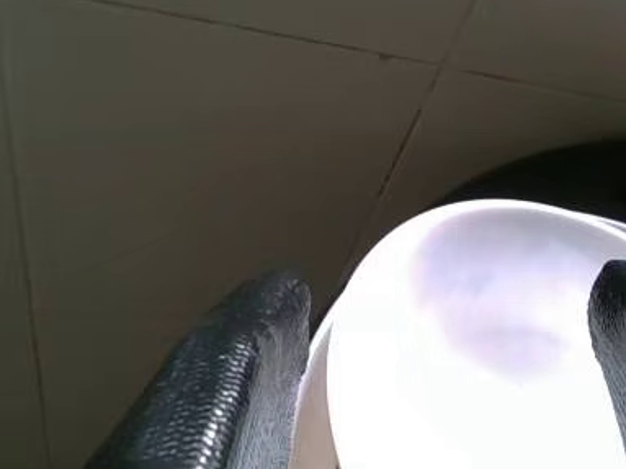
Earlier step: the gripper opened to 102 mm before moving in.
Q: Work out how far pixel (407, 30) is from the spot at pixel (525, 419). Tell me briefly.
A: 0.191 m or so.
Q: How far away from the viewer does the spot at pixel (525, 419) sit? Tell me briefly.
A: Close to 0.201 m.
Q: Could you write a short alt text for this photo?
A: A wrist-camera view of a bright, rounded white object between gripper fingers, above a tiled surface.
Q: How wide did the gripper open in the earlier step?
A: The gripper opened to 102 mm.
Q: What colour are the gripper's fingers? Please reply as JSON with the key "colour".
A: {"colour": "black"}
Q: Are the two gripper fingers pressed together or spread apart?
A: The two gripper fingers are spread apart.
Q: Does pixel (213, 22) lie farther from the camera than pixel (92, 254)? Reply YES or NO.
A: NO.
